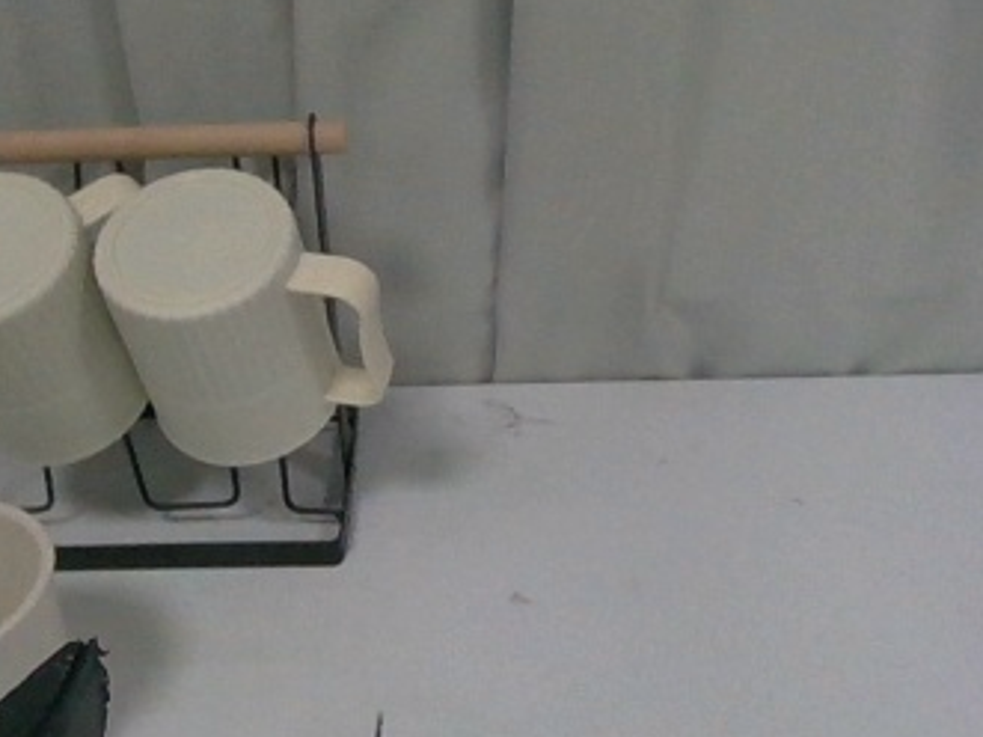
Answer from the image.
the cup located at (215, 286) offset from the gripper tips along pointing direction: 300 mm
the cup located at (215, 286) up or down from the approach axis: down
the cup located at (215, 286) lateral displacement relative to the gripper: 89 mm to the left
